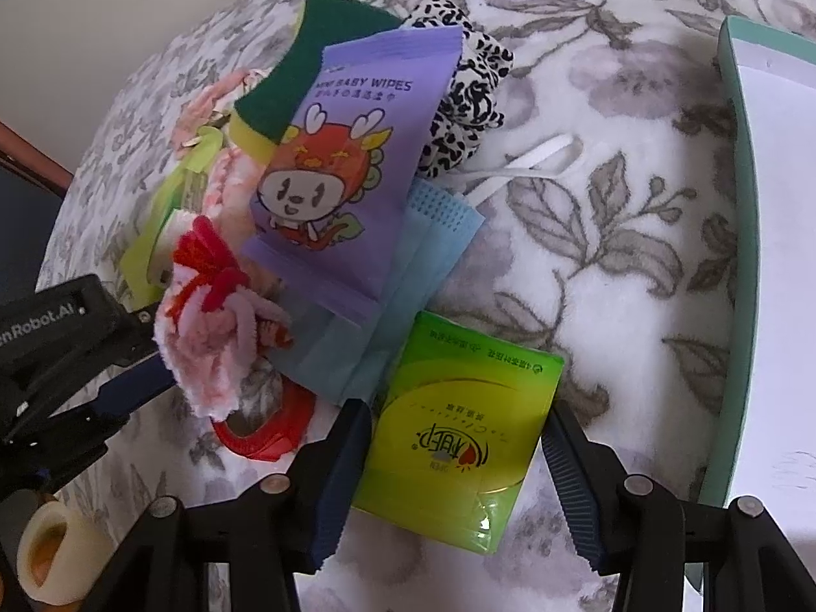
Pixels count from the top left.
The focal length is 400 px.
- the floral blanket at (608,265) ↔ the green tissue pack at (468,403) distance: 74 millimetres
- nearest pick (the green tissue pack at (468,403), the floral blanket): the green tissue pack
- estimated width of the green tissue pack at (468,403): 45 millimetres
